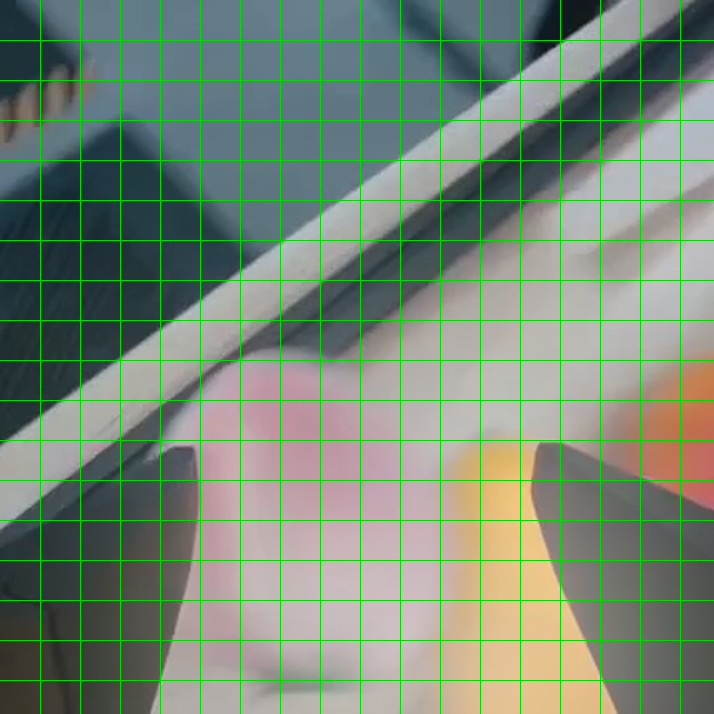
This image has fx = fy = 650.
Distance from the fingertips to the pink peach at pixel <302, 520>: 26 millimetres.
